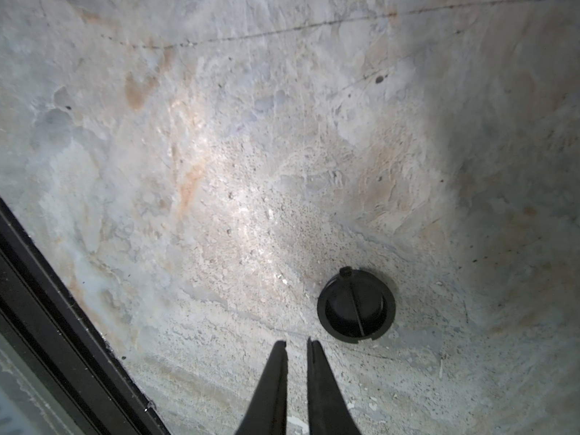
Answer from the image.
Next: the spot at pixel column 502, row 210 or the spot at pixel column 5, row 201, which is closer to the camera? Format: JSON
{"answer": "spot at pixel column 502, row 210"}
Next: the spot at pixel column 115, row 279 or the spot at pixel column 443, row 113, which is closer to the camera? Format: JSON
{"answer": "spot at pixel column 443, row 113"}
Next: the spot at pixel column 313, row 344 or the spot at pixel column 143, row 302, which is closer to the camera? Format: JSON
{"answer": "spot at pixel column 313, row 344"}
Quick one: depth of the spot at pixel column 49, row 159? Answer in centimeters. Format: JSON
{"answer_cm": 12.0}
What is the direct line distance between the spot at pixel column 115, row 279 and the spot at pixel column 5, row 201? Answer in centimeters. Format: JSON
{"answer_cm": 6.7}
